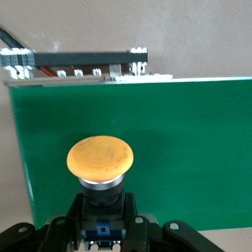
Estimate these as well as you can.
[INFO] true distance the yellow-capped button at <100, 160> to the spot at pixel <20, 209> (centimeters): 20.9
[INFO] true distance the spot at pixel <149, 69> to the spot at pixel <129, 72> (centimeters): 4.3
[INFO] true distance the spot at pixel <29, 137> to the spot at pixel <212, 102> (centimeters): 15.7
[INFO] true distance the spot at pixel <212, 124> to the spot at pixel <154, 240> (centimeters): 11.1
[INFO] the yellow-capped button at <100, 160> distance from viewpoint (centimeters): 12.0
